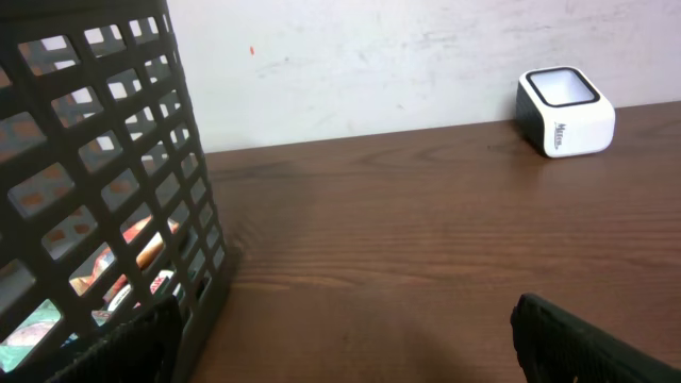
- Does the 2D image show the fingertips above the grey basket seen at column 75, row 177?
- No
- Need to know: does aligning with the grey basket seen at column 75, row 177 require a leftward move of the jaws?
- Yes
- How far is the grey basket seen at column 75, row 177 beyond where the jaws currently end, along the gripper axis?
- 6.9 cm
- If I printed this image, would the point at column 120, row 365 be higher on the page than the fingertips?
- No
